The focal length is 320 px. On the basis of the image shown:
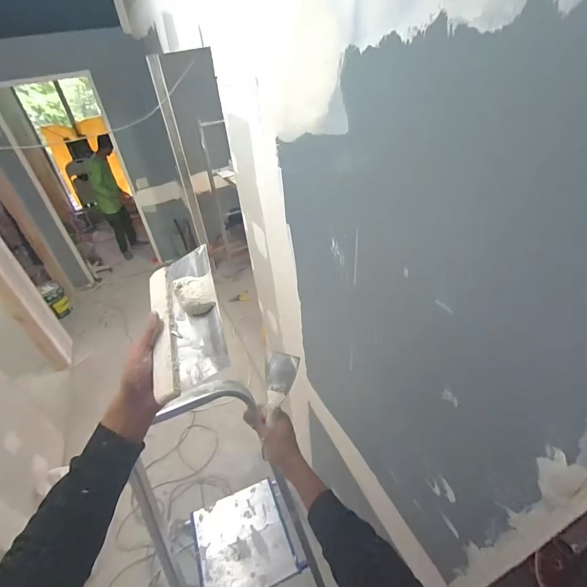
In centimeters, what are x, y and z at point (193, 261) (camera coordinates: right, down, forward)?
(-17.1, -5.7, 54.4)

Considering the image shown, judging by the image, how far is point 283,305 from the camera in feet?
4.464

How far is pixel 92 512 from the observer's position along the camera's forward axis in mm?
392

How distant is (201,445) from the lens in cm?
202.1

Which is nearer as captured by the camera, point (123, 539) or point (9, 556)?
point (9, 556)

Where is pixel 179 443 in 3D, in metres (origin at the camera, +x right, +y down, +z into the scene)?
(-0.745, 0.967, 2.108)

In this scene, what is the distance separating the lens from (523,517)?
51.7 centimetres

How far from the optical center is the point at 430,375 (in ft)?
1.943

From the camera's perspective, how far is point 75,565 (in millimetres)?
369

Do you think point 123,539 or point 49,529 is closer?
point 49,529

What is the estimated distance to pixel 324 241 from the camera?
780 millimetres

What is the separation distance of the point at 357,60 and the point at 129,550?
2.134 metres

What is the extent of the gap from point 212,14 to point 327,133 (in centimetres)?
72.0

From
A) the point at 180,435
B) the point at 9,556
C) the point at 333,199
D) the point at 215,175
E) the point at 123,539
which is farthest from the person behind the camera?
the point at 215,175

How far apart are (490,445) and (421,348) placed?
0.174 metres

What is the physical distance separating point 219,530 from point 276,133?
1.032 m

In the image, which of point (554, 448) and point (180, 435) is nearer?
point (554, 448)

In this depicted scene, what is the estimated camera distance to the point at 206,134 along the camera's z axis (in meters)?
2.386

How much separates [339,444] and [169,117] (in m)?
2.562

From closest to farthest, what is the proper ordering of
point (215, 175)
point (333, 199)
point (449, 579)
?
point (333, 199) < point (449, 579) < point (215, 175)

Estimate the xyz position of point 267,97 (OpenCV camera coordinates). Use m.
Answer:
(-0.064, -0.488, 0.785)

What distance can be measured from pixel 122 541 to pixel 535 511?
1.884m

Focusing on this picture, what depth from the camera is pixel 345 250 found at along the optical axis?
2.322 feet
